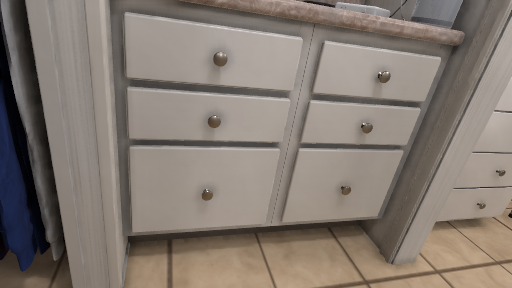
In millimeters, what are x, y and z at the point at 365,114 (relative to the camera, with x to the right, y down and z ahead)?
(351, -95, 926)

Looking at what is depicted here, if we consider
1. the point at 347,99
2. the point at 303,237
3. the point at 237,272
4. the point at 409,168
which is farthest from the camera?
the point at 303,237

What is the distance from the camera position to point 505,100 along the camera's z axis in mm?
1096

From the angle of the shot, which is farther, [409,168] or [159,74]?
[409,168]

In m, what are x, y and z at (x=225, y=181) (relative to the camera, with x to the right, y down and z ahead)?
(-0.095, 0.117, 0.900)

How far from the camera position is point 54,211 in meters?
0.755

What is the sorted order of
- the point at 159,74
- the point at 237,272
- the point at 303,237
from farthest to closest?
the point at 303,237 > the point at 237,272 > the point at 159,74

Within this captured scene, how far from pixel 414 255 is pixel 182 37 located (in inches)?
46.21

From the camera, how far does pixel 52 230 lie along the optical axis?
75.4 cm

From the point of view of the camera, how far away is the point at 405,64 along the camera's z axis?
2.891 ft

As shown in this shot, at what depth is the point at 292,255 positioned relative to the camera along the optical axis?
1.117 meters

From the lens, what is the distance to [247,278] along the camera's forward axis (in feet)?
3.253

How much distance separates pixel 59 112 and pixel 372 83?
82.1 centimetres

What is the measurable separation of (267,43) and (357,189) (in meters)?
0.639

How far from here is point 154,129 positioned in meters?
0.766

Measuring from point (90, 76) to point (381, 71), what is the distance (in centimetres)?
77.3

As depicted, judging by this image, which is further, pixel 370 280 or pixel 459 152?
pixel 370 280

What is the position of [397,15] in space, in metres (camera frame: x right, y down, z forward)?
(0.563, -0.511, 1.150)

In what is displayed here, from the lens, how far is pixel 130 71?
0.688 meters

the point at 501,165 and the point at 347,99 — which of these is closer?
the point at 347,99

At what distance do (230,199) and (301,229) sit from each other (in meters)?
0.471

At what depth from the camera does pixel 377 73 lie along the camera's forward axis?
869mm

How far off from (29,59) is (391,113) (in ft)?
3.237
